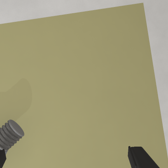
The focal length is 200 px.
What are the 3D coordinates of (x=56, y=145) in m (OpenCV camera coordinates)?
(-0.036, 0.081, 0.264)

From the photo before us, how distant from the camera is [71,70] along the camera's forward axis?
0.859 ft

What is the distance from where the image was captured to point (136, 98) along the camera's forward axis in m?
0.283

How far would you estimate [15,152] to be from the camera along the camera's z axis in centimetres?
25.4

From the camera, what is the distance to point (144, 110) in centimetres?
28.7

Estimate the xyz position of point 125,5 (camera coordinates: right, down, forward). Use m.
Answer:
(0.056, -0.107, 0.272)

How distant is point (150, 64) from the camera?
284mm

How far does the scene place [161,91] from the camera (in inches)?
11.44

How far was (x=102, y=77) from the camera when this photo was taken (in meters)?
0.271

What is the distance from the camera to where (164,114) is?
294 mm

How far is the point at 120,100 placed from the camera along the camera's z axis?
27.8 cm
